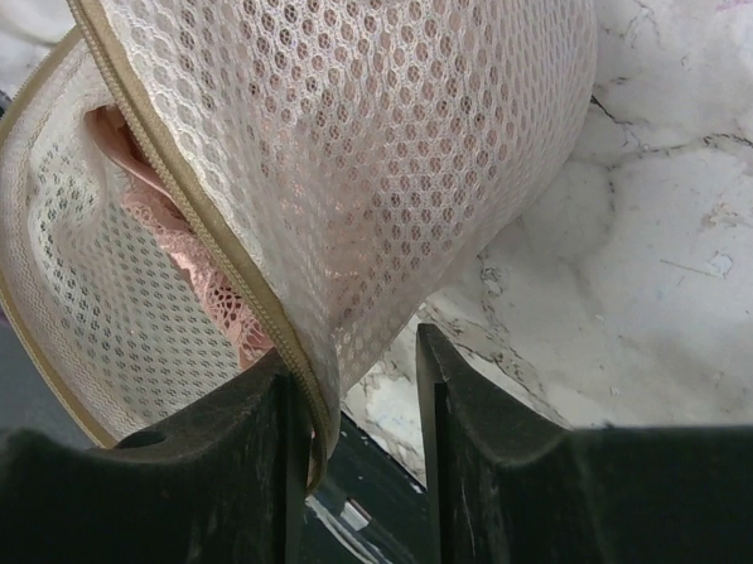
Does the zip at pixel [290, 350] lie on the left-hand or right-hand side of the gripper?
Left.
